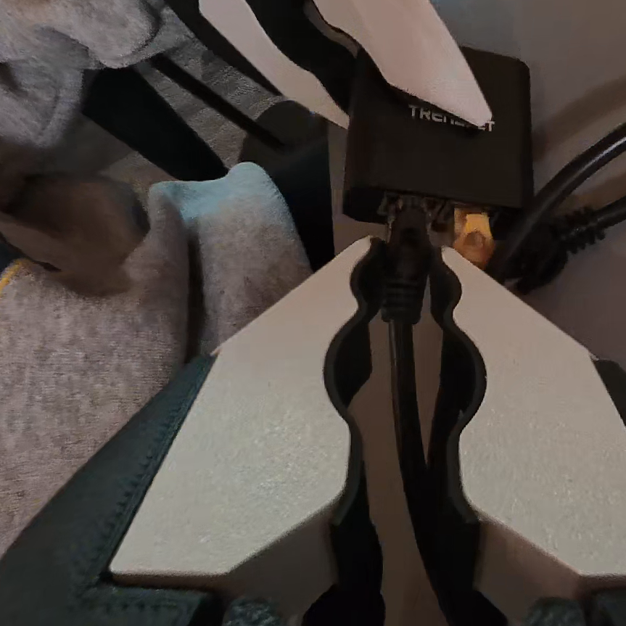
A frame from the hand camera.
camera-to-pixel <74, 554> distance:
7 centimetres
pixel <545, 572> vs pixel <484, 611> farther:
Pixel <484, 611>
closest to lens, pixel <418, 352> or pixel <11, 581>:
Pixel <11, 581>
